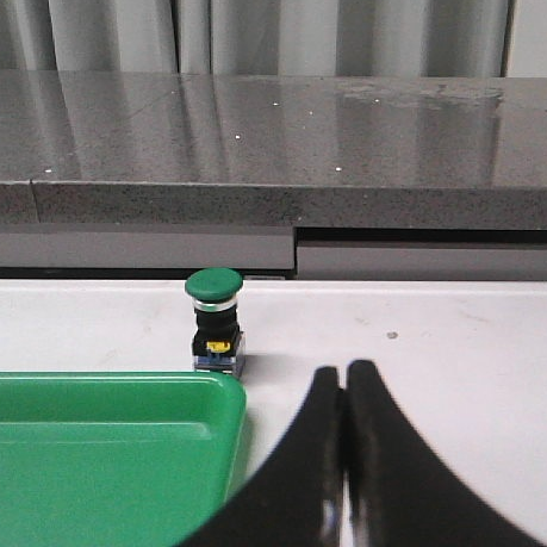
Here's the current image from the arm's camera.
Prompt: Relative to the green button at [212, 285], how far left/right, up/down and forward/back is the green tray at [93, 458], using the camera's directions?
Response: 6.3 cm to the left, then 10.2 cm down, then 3.7 cm back.

Prompt: Is the gripper opening of 5 cm too narrow to fit around the green button?
Response: No.

